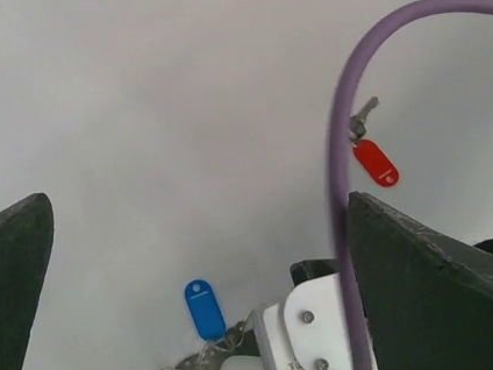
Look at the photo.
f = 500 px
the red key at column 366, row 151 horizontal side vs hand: right
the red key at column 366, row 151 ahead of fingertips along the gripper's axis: 19.2 cm
